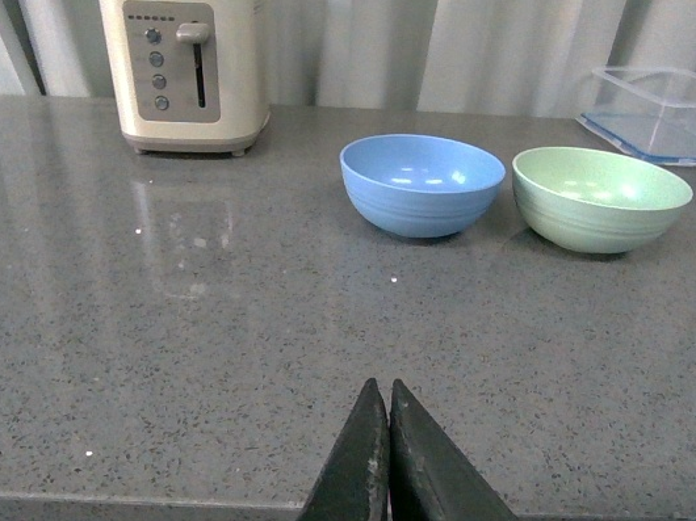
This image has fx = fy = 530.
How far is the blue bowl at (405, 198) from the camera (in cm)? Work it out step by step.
Physical span ≈ 11.4 cm
Edge pixels: (346, 185), (499, 185)
Span in the image = 499 − 346 = 153 px
Depth = focal length × physical span / span in the image = 530 × 11.4 / 153 = 39.5 cm
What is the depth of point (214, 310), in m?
0.337
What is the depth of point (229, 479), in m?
0.230
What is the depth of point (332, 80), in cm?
77.4
